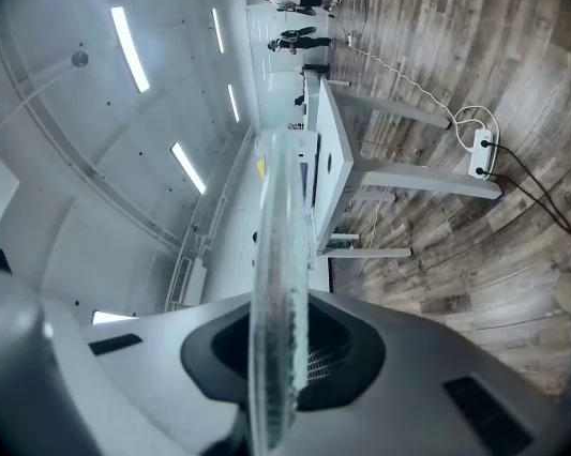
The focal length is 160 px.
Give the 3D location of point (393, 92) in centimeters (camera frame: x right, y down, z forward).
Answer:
(91.4, -111.8, 92.8)

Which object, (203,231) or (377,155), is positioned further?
(203,231)

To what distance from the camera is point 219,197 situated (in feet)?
13.118

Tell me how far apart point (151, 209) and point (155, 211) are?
4.42 inches

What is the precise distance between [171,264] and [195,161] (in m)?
2.618

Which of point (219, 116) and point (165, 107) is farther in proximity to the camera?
point (219, 116)

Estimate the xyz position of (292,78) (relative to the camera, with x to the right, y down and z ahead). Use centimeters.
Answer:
(20.3, -426.7, 354.2)

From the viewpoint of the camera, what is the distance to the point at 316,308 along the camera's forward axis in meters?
0.084

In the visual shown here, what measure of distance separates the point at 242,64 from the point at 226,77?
685 mm

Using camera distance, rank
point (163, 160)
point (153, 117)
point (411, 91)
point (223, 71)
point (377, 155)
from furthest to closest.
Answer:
point (223, 71) → point (163, 160) → point (153, 117) → point (377, 155) → point (411, 91)

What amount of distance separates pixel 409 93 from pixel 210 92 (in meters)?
5.075

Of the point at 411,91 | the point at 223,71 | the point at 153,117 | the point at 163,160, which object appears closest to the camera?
the point at 411,91

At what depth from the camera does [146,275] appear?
7.806 ft

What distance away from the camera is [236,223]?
13.491 feet

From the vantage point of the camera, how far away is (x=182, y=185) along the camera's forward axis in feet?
11.162

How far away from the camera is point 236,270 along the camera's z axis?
3.632m

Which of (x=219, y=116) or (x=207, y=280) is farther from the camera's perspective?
(x=219, y=116)

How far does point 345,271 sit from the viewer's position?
7.937ft

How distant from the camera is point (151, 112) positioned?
207.5 cm

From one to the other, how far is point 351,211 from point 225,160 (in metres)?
4.032

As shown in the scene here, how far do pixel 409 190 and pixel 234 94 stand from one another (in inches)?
227.31

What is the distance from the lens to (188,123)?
3.110 m

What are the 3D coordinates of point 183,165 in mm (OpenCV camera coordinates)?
(-1779, -1059, 2421)
